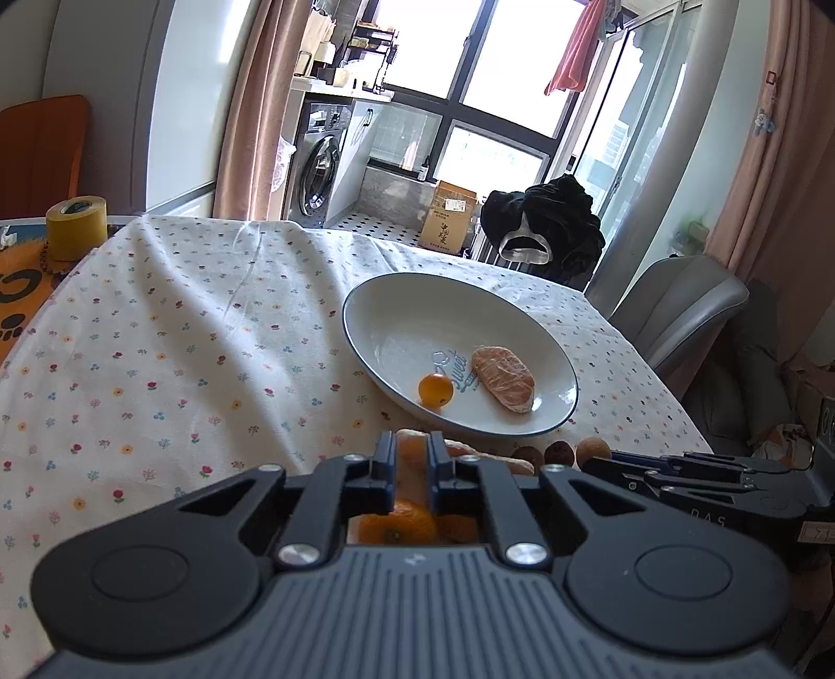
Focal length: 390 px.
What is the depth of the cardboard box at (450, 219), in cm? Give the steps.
Actual size ~ 28.7 cm
Edge pixels: (428, 212), (469, 225)
Apparent size = sqrt((469 - 428)**2 + (225 - 212)**2) = 43 px
Distance = focal length * actual size / apparent size = 390 * 28.7 / 43 = 260.3 cm
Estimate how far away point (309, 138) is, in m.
1.473
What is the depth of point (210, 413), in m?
0.224
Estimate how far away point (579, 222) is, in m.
1.173
